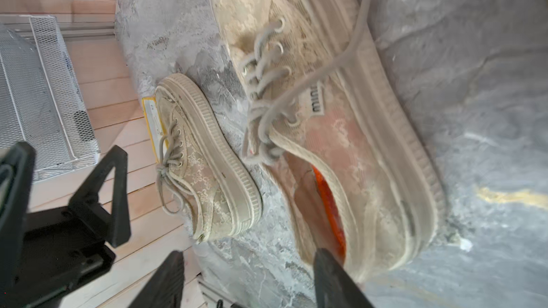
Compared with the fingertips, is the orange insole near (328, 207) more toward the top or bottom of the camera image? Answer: Top.
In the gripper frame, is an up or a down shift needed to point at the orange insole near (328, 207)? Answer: Down.
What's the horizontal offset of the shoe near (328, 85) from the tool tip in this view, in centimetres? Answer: 4.7 centimetres to the right.
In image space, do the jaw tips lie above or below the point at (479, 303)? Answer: Above.
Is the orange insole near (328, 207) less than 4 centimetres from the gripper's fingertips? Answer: Nope
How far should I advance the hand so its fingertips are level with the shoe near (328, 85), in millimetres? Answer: Roughly 78 millimetres.
